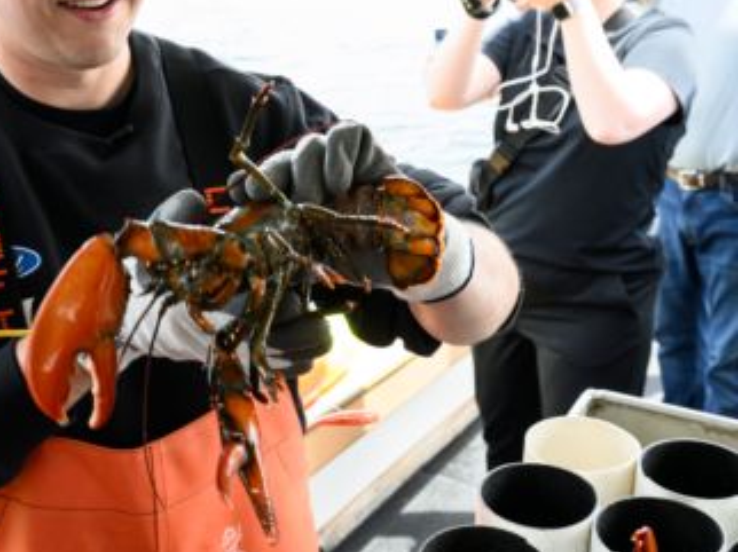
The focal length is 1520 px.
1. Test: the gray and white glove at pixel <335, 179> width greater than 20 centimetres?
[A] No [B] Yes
[A] No
